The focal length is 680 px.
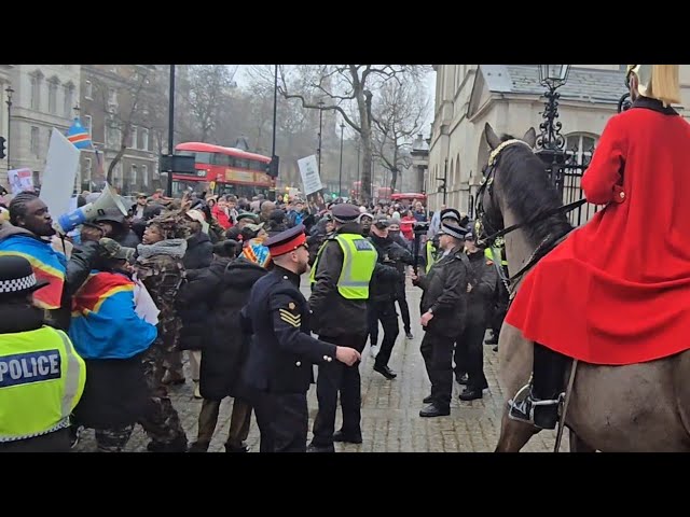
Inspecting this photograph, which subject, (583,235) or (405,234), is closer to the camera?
(583,235)

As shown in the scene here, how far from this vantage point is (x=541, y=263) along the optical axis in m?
3.89

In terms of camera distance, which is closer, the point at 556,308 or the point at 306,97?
the point at 556,308

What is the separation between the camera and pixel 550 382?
3.87 meters

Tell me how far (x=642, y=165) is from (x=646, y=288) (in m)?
0.66

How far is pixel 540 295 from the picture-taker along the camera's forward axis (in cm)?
384

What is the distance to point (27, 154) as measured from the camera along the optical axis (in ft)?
156

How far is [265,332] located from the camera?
4656mm

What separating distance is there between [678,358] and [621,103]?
9.71 ft

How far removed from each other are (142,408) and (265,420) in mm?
1131

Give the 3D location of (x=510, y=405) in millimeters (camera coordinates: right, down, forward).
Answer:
(1009, 897, 4141)

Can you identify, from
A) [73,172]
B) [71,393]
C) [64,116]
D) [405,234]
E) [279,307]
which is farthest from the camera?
[64,116]

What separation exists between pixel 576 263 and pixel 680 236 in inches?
21.7

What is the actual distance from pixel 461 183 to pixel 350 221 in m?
15.3

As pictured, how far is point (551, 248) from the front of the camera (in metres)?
4.39

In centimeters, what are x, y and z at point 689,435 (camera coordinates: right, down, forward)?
(175, 90, 345)

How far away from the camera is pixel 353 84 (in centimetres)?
3606

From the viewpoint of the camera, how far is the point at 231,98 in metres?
59.5

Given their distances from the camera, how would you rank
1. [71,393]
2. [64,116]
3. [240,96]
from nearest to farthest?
[71,393]
[64,116]
[240,96]

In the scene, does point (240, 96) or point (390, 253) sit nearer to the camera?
point (390, 253)

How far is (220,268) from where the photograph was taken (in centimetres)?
654

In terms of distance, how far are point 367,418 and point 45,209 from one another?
13.0ft

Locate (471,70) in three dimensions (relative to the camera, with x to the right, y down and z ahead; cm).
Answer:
(445, -661, 2386)
